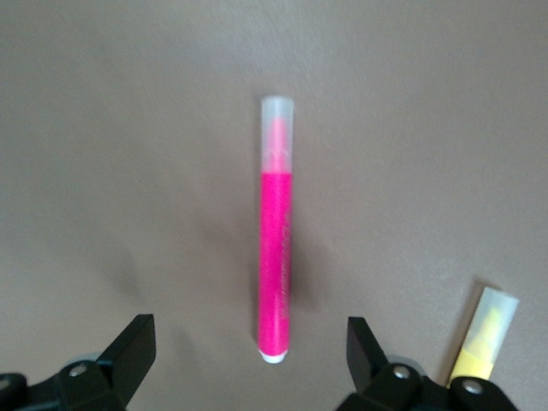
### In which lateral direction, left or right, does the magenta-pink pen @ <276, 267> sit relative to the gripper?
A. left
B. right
B

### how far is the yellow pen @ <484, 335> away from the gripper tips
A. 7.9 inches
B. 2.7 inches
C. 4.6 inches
C

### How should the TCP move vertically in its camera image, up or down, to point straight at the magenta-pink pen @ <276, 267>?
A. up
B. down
A

